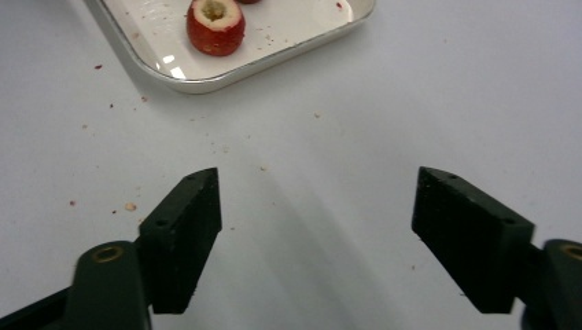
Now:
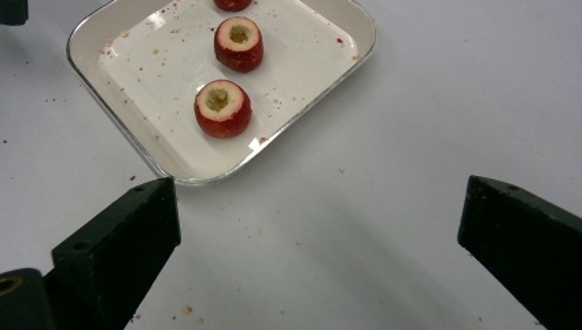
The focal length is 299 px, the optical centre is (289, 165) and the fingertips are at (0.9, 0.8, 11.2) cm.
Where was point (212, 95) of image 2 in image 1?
[208, 7]
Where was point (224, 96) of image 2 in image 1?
[220, 12]
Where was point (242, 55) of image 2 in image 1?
out of view
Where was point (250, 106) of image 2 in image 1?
[244, 30]
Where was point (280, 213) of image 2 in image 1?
[250, 138]
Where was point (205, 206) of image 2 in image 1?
[174, 113]
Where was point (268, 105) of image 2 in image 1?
[260, 38]
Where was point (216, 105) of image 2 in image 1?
[210, 17]
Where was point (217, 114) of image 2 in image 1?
[211, 23]
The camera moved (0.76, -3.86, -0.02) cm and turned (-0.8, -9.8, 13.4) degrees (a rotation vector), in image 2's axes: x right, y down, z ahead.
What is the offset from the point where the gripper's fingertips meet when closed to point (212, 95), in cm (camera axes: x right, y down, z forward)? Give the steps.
Match in image 1: (208, 7)
Lens distortion: small
Corrected for the turn = (208, 7) rotated by (0.8, 9.8, -13.4) degrees = (227, 25)
Disparity in y = 25 - 95 = -70 px
Pixels from centre = 25 - 165 = -140 px
Depth = (focal length * move down - pixels from centre * move ahead) / disparity = (299 * (-3.86) - (-140) * (-0.02)) / (-70) = (-1154.14 - 2.8) / (-70) = -1156.94 / (-70) = 16.5 cm
Right of the camera = (x - centre x) * depth / focal length = (212 - 289) * 16.5 / 299 = -4.2 cm
Down from the camera = (y - centre y) * depth / focal length = (95 - 165) * 16.5 / 299 = -3.9 cm
From the fingertips = (right, down, depth) - fingertips = (-4.2, -3.9, 16.5) - (0.9, 0.8, 11.2) = (-5.1, -4.7, 5.3) cm
Between the fingers? no
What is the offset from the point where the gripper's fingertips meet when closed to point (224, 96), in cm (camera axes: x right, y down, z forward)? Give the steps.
Match in image 1: (220, 12)
Lens distortion: small
Corrected for the turn = (220, 12) rotated by (0.8, 9.8, -13.4) degrees = (239, 26)
Disparity in y = 26 - 96 = -70 px
Pixels from centre = 26 - 165 = -139 px
Depth = (focal length * move down - pixels from centre * move ahead) / disparity = (299 * (-3.86) - (-139) * (-0.02)) / (-70) = (-1154.14 - 2.78) / (-70) = -1156.92 / (-70) = 16.5 cm
Right of the camera = (x - centre x) * depth / focal length = (224 - 289) * 16.5 / 299 = -3.6 cm
Down from the camera = (y - centre y) * depth / focal length = (96 - 165) * 16.5 / 299 = -3.8 cm
From the fingertips = (right, down, depth) - fingertips = (-3.6, -3.8, 16.5) - (0.9, 0.8, 11.2) = (-4.5, -4.6, 5.3) cm
Between the fingers? no
